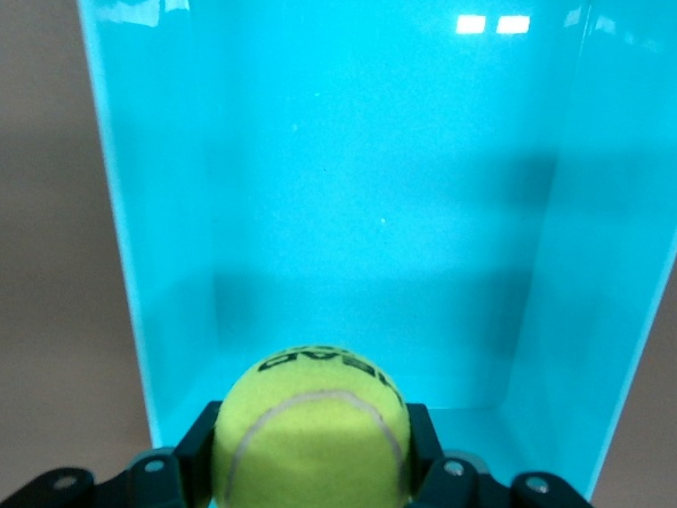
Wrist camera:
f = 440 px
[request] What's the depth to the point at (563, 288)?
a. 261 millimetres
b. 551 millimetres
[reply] a.
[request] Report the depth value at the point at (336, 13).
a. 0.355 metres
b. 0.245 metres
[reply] b.
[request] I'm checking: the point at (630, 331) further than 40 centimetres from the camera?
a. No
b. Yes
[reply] a.
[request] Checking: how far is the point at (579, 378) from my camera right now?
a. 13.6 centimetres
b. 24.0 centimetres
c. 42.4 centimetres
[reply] b.
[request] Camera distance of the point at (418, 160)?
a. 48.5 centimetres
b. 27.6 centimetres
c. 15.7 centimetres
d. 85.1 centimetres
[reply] b.
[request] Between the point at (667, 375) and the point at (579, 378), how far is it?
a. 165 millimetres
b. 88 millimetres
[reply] a.
